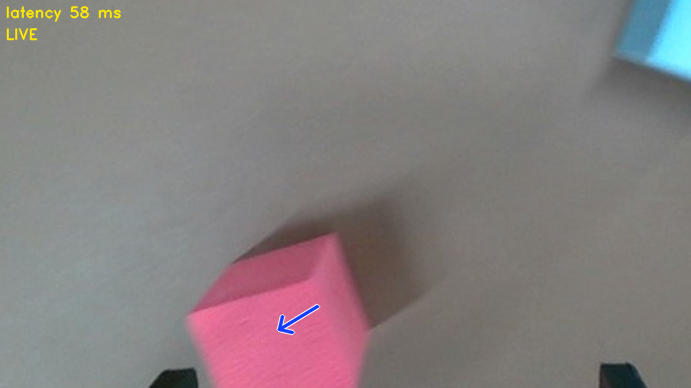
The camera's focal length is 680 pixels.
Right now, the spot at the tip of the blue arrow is 6.1 in from the gripper tips.
